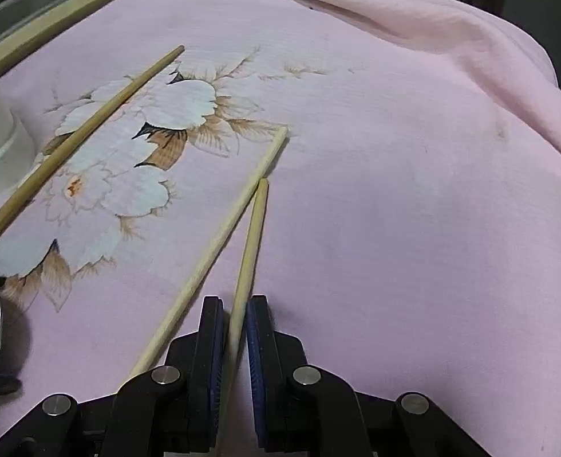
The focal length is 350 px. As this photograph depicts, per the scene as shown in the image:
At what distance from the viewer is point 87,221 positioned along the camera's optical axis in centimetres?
14.7

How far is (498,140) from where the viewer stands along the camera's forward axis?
0.173m

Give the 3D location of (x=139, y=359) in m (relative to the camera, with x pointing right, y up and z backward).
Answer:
(-0.050, -0.048, -0.114)

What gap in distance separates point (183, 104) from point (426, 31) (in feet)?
0.625

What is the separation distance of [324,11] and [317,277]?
0.245 metres

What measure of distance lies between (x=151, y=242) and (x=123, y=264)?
0.015 m

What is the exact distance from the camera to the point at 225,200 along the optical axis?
15.7 centimetres

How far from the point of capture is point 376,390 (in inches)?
4.18

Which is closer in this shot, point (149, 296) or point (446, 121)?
point (149, 296)

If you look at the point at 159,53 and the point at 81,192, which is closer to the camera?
the point at 81,192

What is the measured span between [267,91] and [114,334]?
0.159 meters

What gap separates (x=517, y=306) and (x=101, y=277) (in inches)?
6.83

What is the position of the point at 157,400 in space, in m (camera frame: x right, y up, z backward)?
(-0.026, -0.039, -0.069)

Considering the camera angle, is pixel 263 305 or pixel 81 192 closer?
pixel 263 305

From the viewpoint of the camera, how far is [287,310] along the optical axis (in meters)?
0.125

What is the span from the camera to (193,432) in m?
0.066

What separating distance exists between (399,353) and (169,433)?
0.267ft

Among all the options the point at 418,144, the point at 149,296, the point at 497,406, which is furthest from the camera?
the point at 418,144

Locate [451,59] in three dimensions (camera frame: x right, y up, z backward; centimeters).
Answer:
(13.4, 12.3, -22.2)

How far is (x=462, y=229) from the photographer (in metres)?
0.142

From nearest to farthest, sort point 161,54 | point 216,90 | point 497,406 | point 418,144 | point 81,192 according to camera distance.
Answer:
1. point 497,406
2. point 81,192
3. point 418,144
4. point 216,90
5. point 161,54

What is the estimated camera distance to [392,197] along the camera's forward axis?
0.155m

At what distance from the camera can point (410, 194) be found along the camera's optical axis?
15.6 centimetres
